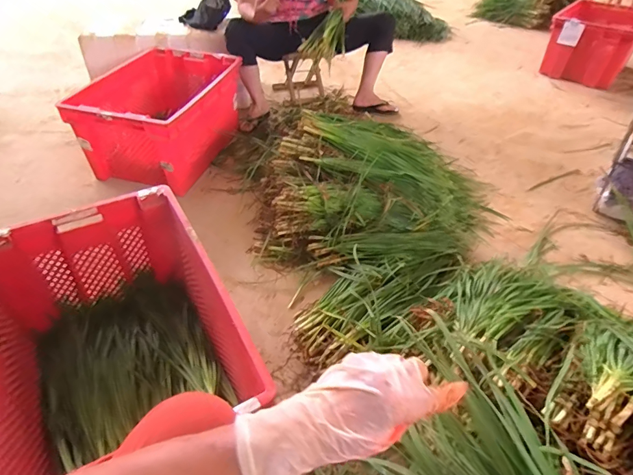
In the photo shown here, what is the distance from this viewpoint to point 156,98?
1.667 m

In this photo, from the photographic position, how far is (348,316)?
99.7 cm

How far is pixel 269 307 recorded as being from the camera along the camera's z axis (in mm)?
1116

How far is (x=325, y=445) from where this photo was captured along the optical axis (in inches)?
14.21

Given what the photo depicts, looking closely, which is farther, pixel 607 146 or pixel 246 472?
pixel 607 146

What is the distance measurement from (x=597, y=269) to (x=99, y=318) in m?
1.403

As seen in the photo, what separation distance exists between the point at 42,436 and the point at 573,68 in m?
2.712

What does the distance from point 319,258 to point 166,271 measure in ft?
1.427

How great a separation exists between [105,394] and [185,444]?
0.631 meters

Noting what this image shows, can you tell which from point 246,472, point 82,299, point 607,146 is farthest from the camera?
point 607,146

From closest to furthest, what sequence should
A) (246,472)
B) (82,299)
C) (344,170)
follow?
(246,472) → (82,299) → (344,170)

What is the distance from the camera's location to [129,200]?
946 millimetres

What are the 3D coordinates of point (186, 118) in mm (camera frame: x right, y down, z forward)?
(-431, -393, 1297)

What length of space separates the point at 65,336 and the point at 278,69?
1.789 m

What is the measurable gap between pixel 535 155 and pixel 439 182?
0.645 metres

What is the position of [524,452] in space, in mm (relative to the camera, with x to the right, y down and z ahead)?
(202, 209, 411)

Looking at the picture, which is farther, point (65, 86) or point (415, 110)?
point (65, 86)

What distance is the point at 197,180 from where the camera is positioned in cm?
150.1

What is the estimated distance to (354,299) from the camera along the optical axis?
3.401 feet

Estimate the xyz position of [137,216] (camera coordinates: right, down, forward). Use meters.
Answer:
(-0.444, -0.053, 0.980)

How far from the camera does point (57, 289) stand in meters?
0.993

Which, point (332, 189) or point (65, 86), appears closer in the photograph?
point (332, 189)

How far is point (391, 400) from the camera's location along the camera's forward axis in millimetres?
362
